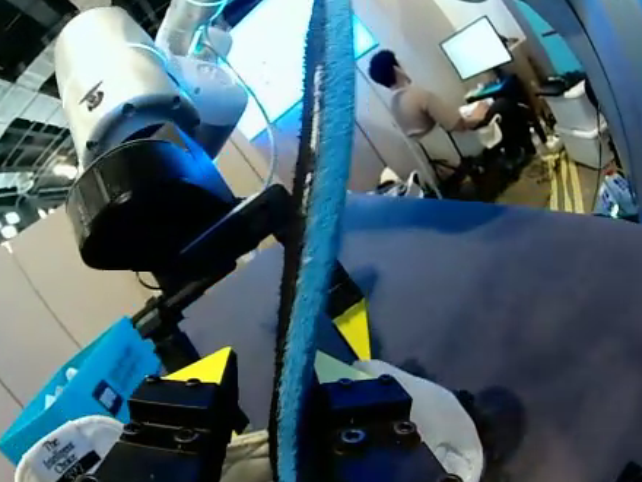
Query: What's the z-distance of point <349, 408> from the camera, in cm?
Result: About 7.4 cm from the camera.
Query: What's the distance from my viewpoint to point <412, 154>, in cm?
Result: I'd say 196.7 cm.
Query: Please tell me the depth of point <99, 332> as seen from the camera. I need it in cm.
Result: Roughly 194.1 cm from the viewpoint.
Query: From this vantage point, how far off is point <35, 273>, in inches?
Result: Its depth is about 64.2 in.
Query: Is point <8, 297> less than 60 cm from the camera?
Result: no
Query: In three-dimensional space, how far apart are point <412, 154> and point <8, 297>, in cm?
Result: Looks like 310.4 cm.
